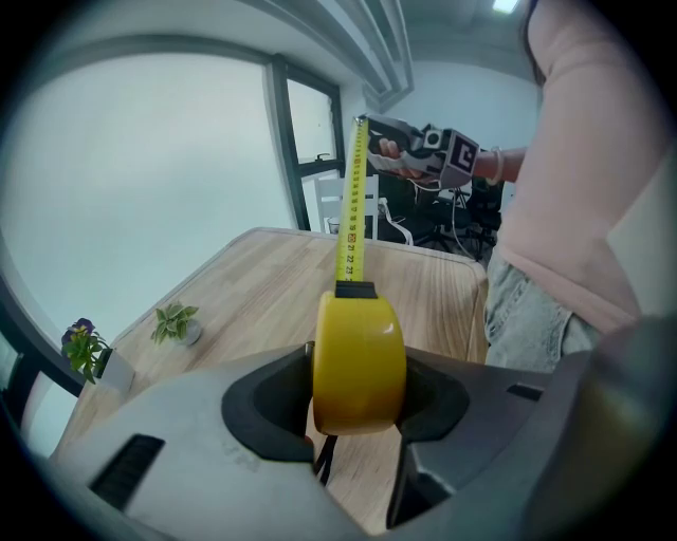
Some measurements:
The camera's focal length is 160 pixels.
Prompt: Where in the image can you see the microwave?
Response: The camera can't see the microwave from here.

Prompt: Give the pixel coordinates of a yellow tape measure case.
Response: 359,365

